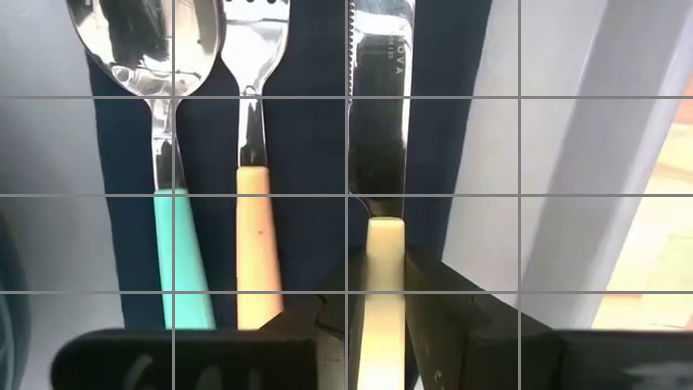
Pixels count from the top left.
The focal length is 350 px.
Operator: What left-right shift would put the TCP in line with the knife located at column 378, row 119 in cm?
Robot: 0.2cm left
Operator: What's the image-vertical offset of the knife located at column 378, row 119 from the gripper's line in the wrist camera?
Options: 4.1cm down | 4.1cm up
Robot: 4.1cm up
